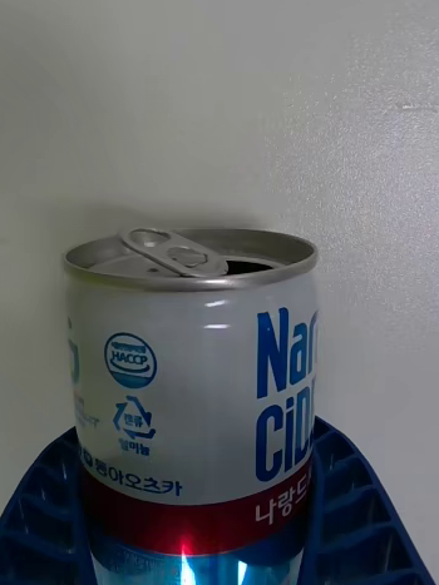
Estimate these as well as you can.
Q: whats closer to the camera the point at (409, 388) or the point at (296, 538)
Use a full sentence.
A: Between the point at (409, 388) and the point at (296, 538), the one that comes first in depth is the point at (296, 538).
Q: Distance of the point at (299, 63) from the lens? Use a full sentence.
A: From the lens, the point at (299, 63) is about 117 mm away.
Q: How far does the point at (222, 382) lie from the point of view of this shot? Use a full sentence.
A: Relative to the camera, the point at (222, 382) sits at a depth of 84 mm.
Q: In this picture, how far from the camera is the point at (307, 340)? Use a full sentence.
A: The point at (307, 340) has a depth from the camera of 95 mm.
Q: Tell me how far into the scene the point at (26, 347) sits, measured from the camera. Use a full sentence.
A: Judging by eye, the point at (26, 347) is 140 mm from the camera.
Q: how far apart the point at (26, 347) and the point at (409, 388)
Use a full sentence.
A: Measured in 3D, the distance from the point at (26, 347) to the point at (409, 388) is 107 mm.
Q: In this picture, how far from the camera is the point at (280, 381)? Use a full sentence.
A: The range from the camera to the point at (280, 381) is 90 mm.
